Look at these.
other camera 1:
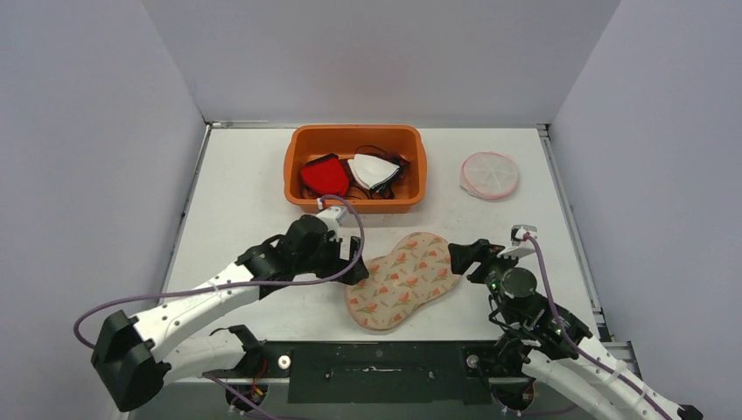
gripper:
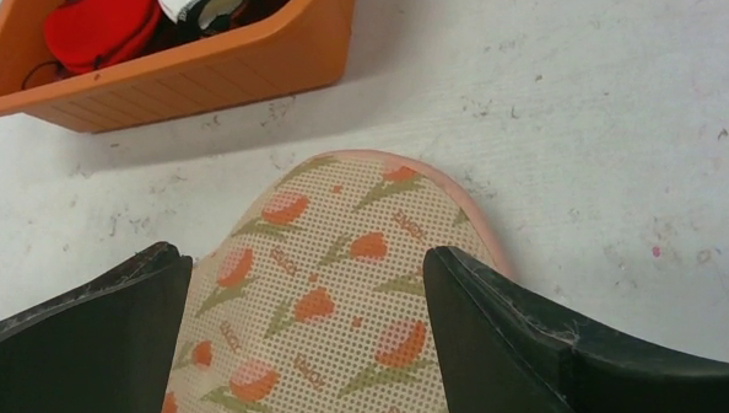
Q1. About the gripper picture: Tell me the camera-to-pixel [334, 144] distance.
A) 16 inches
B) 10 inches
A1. A)

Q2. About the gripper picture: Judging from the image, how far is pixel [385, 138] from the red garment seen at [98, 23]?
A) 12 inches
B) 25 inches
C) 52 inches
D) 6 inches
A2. A)

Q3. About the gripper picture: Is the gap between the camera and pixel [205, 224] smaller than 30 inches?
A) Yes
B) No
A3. A)

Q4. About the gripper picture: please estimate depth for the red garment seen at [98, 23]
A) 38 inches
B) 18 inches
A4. B)

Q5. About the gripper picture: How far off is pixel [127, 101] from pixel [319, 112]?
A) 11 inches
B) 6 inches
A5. B)

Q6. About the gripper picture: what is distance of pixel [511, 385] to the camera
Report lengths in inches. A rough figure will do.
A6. 4 inches

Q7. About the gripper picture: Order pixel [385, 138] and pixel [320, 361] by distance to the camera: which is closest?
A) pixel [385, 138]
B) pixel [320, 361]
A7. B)

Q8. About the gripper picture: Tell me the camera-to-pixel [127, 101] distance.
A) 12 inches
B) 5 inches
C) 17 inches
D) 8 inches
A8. C)

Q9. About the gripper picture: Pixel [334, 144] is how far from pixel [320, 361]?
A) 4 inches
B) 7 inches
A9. B)

